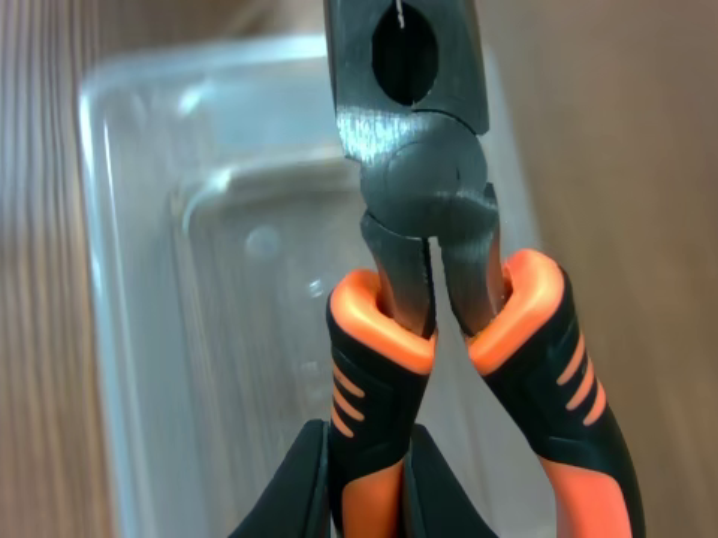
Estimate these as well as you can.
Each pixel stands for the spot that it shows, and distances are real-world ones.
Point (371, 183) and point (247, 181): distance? 0.248 meters
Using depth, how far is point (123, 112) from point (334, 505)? 0.296 meters
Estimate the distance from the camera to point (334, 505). 0.077 meters
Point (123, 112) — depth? 0.299 meters
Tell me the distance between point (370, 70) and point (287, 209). 0.239 meters
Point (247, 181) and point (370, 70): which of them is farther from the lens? point (247, 181)
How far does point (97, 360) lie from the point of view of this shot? 0.274 meters
